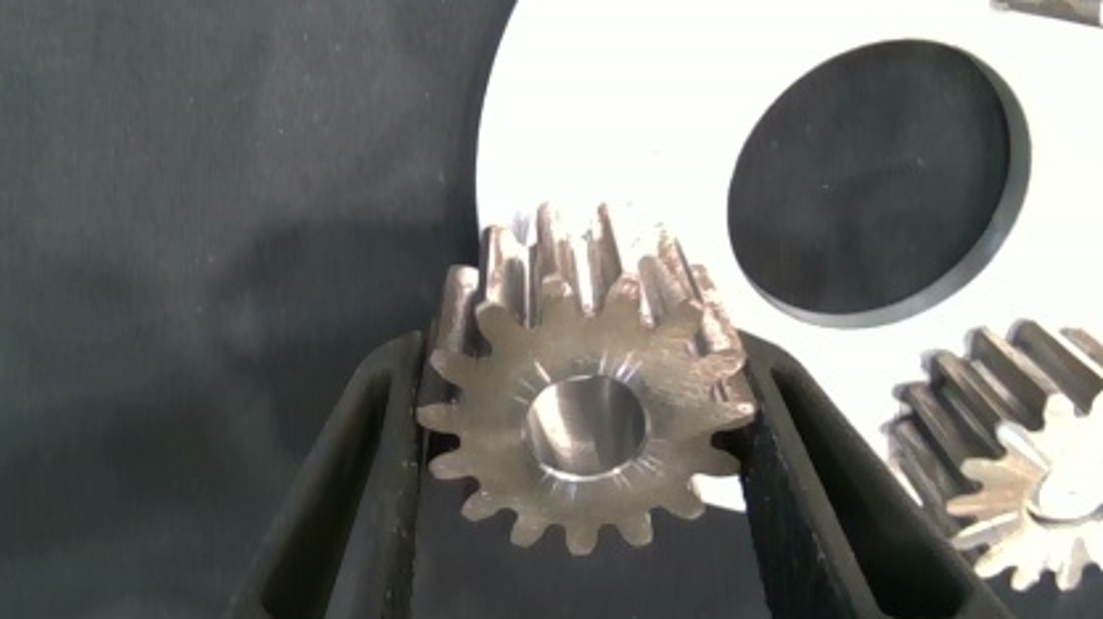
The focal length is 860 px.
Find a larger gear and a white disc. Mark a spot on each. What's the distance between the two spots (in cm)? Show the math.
Larger gear: pixel (591, 358), depth ≈ 10.0 cm
White disc: pixel (678, 17), depth ≈ 13.7 cm
Gap in the image plane ≈ 6.0 cm
Depth gap = 13.7 - 10.0 = 3.7 cm
Distance = √(gap in the image plane² + depth gap²) = √(6.0² + 3.7²) = 7.0 cm
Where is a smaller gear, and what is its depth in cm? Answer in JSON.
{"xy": [1048, 453], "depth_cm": 14.0}
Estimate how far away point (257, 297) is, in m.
0.17
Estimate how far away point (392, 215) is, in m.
0.16
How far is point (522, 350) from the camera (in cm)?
10.0
